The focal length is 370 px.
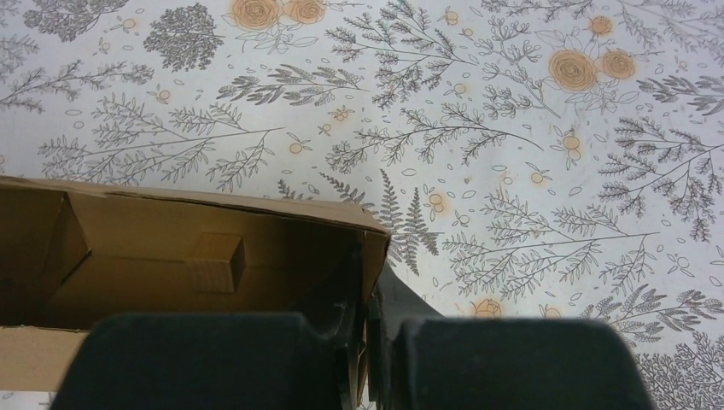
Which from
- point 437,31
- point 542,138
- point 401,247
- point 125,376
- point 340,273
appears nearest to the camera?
point 125,376

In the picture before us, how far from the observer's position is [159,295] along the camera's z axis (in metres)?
0.216

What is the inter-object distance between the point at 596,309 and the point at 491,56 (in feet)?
0.672

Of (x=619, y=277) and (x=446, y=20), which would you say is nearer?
(x=619, y=277)

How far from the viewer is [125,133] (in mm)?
263

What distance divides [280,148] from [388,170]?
79 mm

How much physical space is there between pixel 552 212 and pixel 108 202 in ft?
0.946

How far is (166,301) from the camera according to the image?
0.701ft

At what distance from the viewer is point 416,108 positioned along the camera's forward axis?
0.281 m

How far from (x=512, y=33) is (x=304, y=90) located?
7.06 inches

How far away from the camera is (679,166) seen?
0.279m

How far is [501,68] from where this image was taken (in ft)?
0.966

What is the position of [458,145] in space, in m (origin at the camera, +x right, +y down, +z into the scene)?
(0.069, -0.047, 0.274)

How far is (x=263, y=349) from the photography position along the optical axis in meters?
0.032

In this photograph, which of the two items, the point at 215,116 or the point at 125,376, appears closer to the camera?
the point at 125,376

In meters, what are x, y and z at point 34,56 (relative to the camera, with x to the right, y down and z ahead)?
(-0.249, -0.115, 0.275)

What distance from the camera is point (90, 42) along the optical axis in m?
0.281

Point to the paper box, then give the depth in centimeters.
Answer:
[171,257], 22.9 centimeters
